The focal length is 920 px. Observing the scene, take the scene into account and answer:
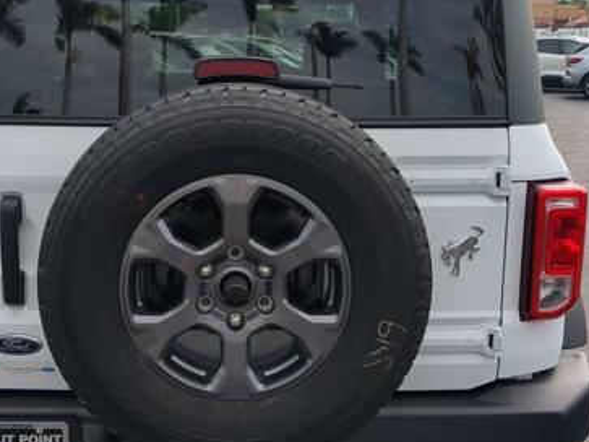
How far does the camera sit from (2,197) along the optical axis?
240 cm

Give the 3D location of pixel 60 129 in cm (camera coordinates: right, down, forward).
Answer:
(-63, -25, 244)

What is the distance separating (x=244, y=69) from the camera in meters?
2.41

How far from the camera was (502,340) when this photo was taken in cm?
259

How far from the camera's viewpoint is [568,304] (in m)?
2.65

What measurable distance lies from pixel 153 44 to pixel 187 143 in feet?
1.88

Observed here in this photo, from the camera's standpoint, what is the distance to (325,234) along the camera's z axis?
2207 millimetres

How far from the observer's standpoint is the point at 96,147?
2.15 meters

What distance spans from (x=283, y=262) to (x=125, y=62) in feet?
2.52

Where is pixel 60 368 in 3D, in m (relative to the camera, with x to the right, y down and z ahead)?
(-0.57, 0.36, 2.21)

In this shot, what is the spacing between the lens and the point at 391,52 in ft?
8.50

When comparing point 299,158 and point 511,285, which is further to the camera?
point 511,285

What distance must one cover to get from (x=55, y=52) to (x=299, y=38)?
26.6 inches

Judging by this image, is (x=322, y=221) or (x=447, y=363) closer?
(x=322, y=221)

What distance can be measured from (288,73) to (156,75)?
0.37 m

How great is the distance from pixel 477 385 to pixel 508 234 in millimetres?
434

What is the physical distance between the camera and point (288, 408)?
7.29 feet

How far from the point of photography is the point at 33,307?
2462mm

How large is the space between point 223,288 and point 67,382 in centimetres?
45

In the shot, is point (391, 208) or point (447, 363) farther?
point (447, 363)

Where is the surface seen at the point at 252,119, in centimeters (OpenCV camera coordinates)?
(-10, -23, 212)
